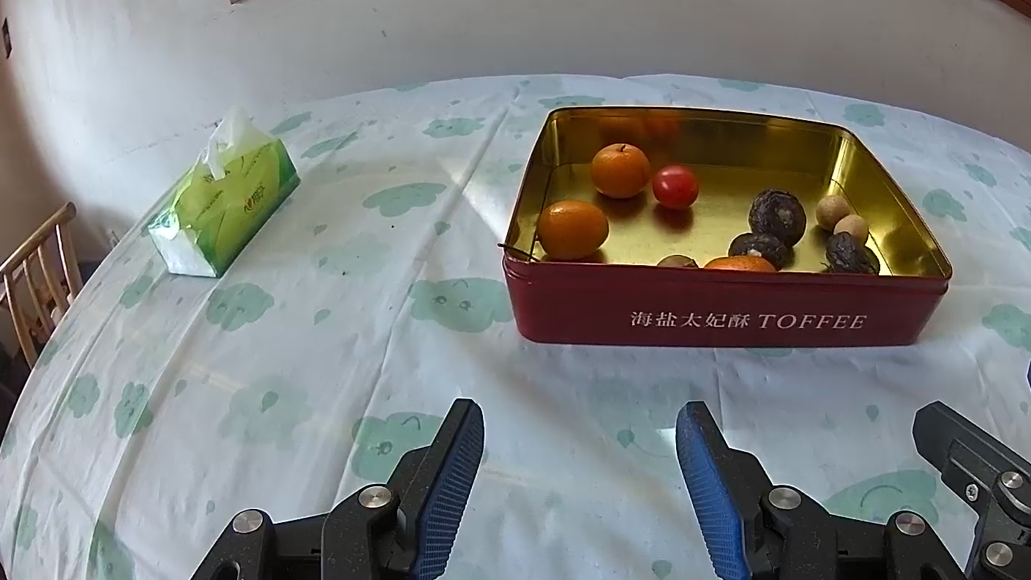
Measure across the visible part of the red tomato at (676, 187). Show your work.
Physical size: about 3.1 cm
Endpoints: (652, 187), (698, 187)
Size in pixels = 698 - 652 = 46 px
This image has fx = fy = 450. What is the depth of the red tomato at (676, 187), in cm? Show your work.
Distance from the camera = focal length * physical size / size in pixels = 450 * 3.1 / 46 = 30.3 cm
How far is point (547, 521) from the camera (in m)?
0.161
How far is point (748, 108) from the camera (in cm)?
42.6
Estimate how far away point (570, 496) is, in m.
0.168
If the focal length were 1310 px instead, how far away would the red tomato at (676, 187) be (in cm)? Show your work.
Distance from the camera = focal length * physical size / size in pixels = 1310 * 3.1 / 46 = 88.3 cm
